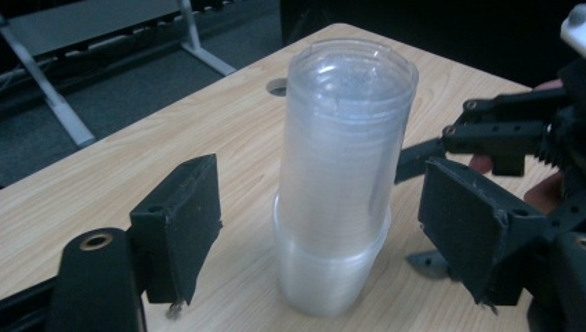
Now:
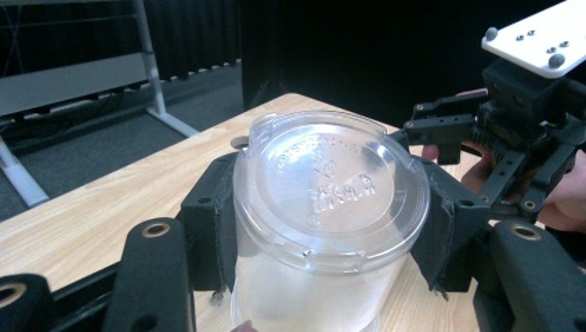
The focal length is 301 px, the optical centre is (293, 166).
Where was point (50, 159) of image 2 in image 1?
[93, 98]
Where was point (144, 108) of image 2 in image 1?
[178, 43]
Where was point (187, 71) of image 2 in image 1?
[221, 1]
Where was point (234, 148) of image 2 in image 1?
[270, 94]
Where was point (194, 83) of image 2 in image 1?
[229, 14]
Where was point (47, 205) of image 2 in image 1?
[67, 161]
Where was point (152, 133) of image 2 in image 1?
[188, 70]
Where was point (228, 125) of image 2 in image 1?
[264, 64]
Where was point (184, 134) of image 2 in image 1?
[220, 72]
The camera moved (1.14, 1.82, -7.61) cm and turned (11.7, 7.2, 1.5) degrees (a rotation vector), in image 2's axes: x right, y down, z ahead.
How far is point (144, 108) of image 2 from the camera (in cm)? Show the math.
In image 1: (178, 43)
Lens distortion: small
Without the rotation = (178, 43) rotated by (-11.7, -7.2, -1.5) degrees = (138, 109)
Disparity in x = 138 - 144 = -6 px, too small to triangulate
Depth ~ 190.9 cm
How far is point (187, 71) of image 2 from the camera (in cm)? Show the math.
In image 1: (221, 1)
Lens distortion: small
Without the rotation = (221, 1) rotated by (-11.7, -7.2, -1.5) degrees = (184, 72)
Disparity in x = 184 - 187 = -3 px, too small to triangulate
Depth ~ 238.7 cm
